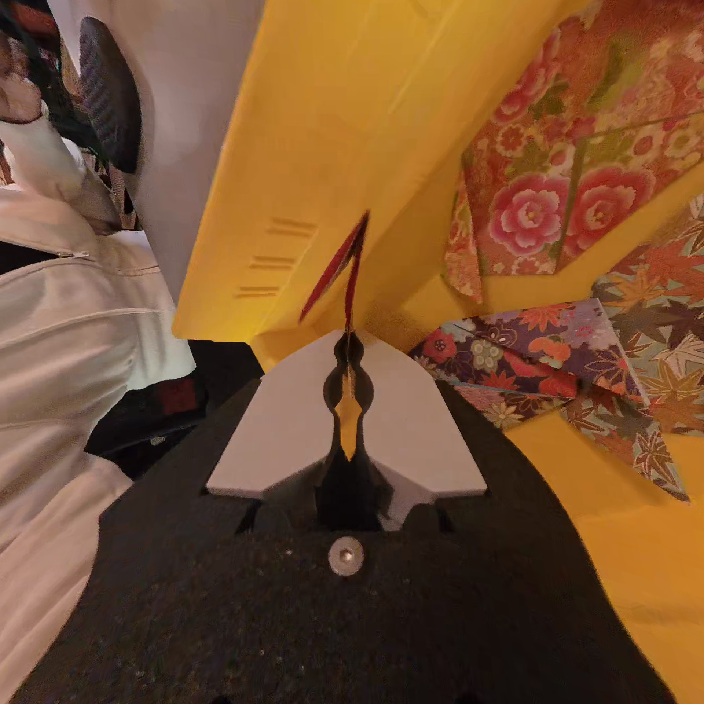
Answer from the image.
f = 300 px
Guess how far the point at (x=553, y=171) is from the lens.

around 0.125 m

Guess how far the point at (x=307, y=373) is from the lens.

around 0.098 m

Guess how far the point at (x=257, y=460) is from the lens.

around 0.070 m

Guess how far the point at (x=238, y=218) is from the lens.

around 0.127 m

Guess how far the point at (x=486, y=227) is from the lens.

around 0.146 m

